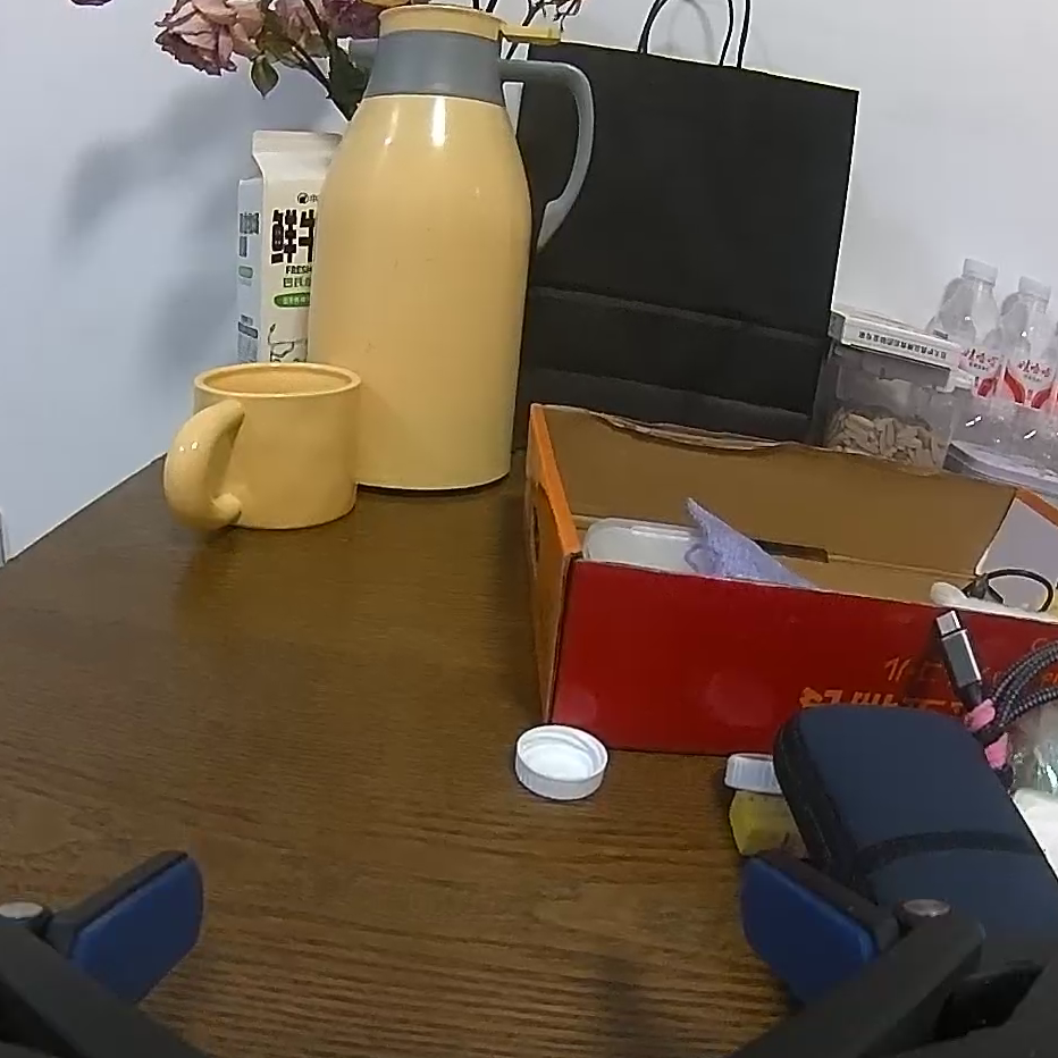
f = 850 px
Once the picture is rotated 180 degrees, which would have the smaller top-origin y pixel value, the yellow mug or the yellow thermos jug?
the yellow mug
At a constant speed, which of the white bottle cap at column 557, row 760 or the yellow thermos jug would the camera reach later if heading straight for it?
the yellow thermos jug
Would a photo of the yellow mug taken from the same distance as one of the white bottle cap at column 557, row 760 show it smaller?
no
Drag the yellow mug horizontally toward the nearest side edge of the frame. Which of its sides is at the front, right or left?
left
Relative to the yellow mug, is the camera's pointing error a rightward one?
yes
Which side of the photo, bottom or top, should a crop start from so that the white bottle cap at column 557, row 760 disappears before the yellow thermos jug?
bottom
